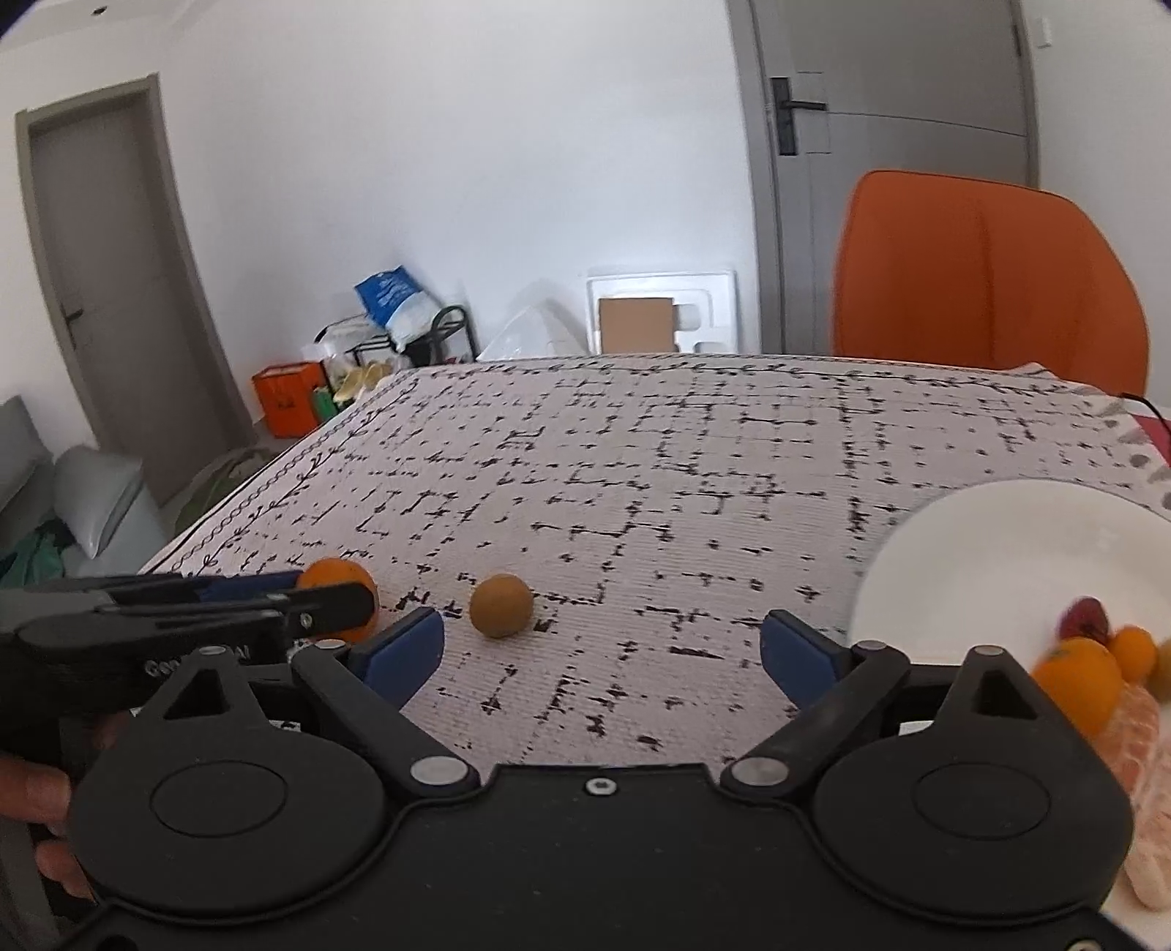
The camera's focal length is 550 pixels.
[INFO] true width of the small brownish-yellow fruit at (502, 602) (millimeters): 26
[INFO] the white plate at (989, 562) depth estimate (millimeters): 181
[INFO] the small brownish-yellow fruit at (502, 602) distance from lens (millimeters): 215
